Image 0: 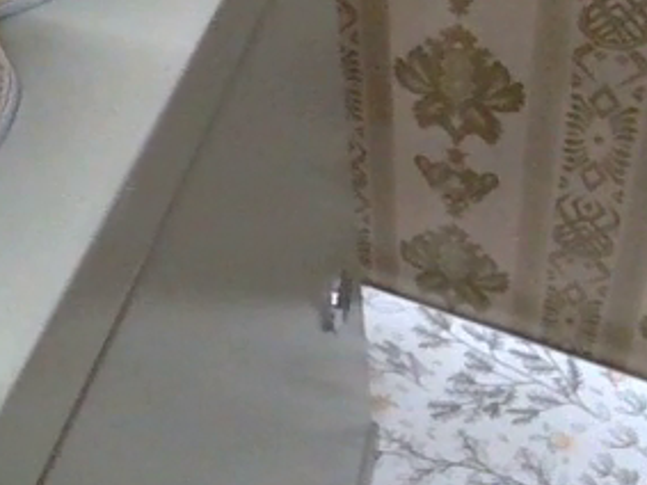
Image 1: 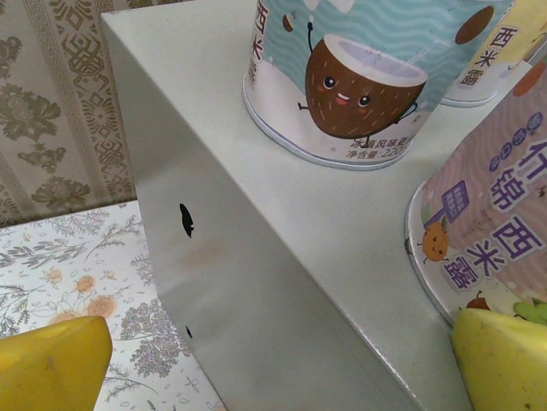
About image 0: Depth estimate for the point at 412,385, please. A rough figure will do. 54 centimetres
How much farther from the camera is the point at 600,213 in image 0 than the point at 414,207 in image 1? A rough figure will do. 37 centimetres
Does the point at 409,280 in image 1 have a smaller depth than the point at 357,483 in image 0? yes
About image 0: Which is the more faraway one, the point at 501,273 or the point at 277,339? the point at 501,273
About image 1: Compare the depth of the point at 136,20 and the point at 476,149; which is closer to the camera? the point at 476,149
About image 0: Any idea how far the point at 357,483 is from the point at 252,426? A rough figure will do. 22 centimetres
